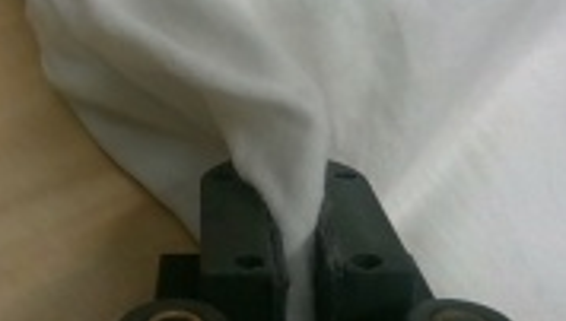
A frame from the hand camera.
1. So which is further, pixel (x=233, y=192) or the cloth at (x=303, y=20)?
cloth at (x=303, y=20)
2. Give the depth of pixel (x=58, y=230) relative to the camera. (Unit: cm)
10.7
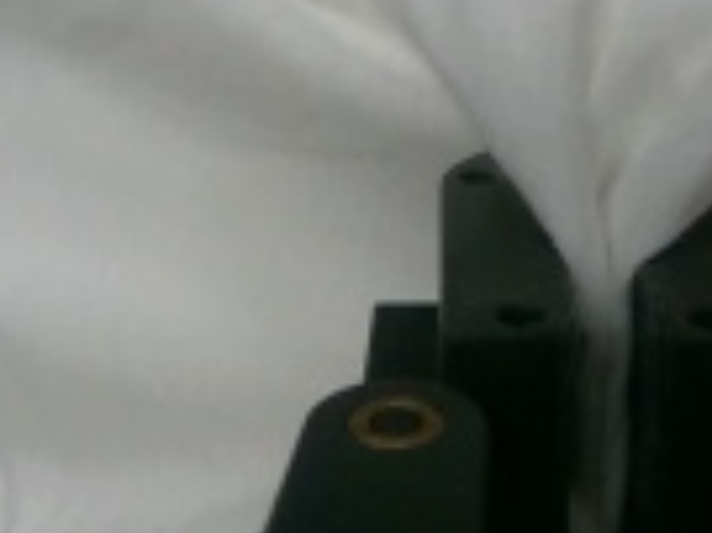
3. Give the depth of pixel (x=255, y=118) relative to the camera. (Unit: cm)
10.7
